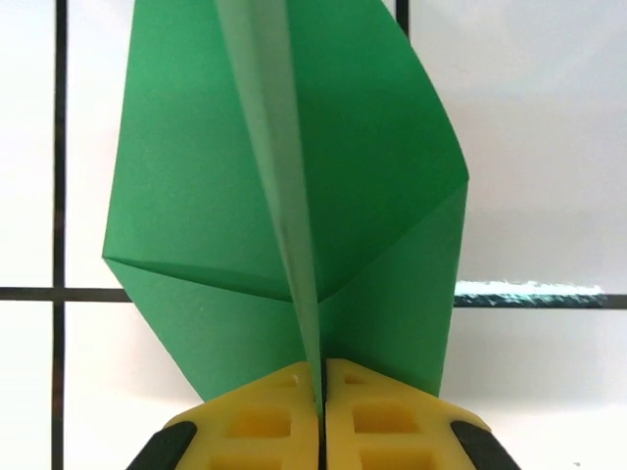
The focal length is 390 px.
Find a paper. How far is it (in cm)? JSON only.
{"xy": [354, 176], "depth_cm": 8.5}
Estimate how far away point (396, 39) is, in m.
0.084
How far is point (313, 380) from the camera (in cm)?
7.7
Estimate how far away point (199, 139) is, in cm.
9.4
